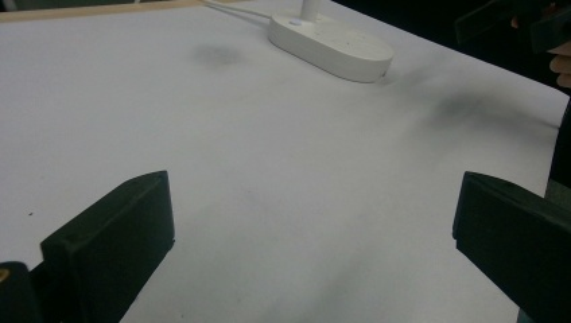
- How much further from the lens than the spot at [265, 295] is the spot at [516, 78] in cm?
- 30.8cm
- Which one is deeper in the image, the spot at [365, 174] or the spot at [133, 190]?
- the spot at [365, 174]
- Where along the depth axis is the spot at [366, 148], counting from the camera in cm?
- 25.7cm
